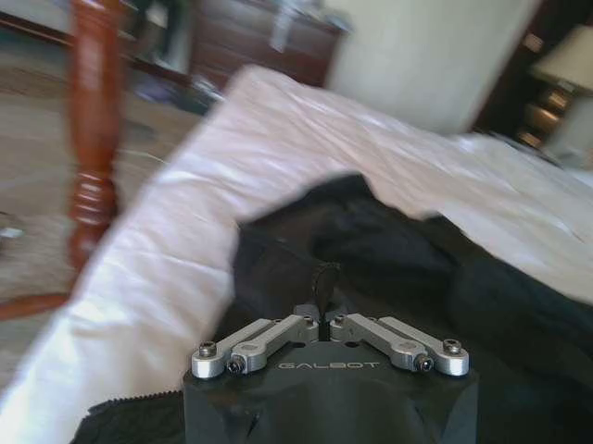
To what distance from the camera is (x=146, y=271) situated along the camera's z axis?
39.5 centimetres

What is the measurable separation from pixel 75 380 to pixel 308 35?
3.02 m

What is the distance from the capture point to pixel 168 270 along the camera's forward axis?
40.4 centimetres

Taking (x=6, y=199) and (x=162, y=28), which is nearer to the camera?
(x=6, y=199)

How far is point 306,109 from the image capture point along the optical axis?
51.53 inches

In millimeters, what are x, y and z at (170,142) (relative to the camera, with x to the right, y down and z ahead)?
(-794, -525, 2267)

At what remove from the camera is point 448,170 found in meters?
1.20

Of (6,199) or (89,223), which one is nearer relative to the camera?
(89,223)

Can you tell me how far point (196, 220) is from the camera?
1.637 feet

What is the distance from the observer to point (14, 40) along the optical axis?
9.841 feet

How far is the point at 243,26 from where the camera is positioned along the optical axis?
111.73 inches

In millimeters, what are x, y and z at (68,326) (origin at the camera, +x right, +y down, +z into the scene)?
(-205, 88, 322)

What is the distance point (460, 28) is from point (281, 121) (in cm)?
262.3

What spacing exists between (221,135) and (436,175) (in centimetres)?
66.3

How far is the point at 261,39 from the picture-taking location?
2.87 metres

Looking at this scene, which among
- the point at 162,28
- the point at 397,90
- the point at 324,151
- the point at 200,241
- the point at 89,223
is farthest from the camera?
the point at 397,90

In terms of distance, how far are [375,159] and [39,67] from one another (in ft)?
9.35

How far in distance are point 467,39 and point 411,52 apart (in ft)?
1.45

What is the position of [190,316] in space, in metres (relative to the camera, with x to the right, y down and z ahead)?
(-0.108, 0.090, 0.363)

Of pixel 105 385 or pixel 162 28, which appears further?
pixel 162 28

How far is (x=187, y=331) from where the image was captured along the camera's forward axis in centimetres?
35.0

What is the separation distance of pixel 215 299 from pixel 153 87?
10.157 feet

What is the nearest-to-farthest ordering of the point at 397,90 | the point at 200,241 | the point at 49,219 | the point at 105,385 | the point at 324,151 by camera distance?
the point at 105,385 < the point at 200,241 < the point at 324,151 < the point at 49,219 < the point at 397,90
